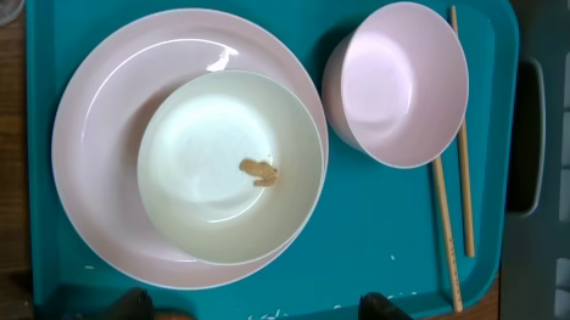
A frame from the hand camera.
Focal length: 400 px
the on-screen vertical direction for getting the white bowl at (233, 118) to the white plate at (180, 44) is up
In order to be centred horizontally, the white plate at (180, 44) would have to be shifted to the right.
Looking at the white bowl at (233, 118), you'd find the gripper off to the right in this shot.
